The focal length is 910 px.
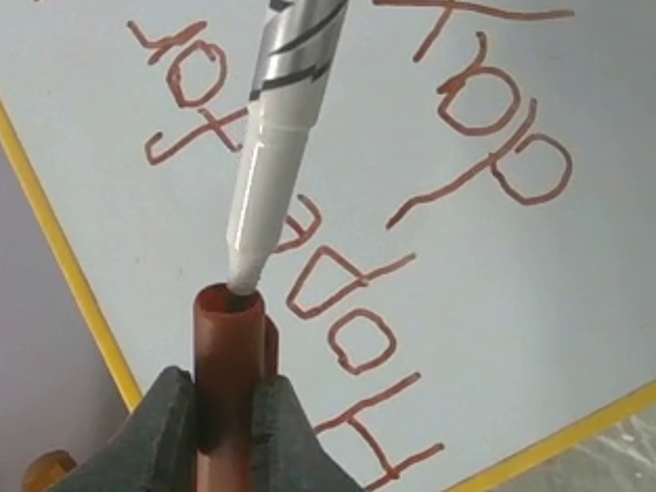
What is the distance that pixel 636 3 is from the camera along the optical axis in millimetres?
309

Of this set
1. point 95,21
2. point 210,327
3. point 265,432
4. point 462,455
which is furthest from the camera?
point 95,21

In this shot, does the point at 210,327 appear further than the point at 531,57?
No

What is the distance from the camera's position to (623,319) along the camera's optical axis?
0.294 meters

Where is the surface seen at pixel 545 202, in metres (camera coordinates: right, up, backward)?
(0.071, 0.014, -0.301)

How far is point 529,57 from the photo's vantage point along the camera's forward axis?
308 millimetres

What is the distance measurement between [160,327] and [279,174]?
18.4cm

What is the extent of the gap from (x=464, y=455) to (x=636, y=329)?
6.8 cm

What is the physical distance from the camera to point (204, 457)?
0.098 meters

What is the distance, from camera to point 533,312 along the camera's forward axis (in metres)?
0.295

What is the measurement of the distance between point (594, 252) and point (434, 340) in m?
0.059

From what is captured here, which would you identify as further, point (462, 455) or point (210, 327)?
point (462, 455)

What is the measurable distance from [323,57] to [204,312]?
4.4 cm

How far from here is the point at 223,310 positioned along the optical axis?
14.0 cm

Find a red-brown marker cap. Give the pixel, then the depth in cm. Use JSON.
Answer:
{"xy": [225, 350], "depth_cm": 13.7}

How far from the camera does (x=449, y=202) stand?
0.302 meters

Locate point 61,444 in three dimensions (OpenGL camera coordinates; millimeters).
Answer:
(-228, -170, -757)

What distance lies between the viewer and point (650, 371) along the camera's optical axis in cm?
29.1
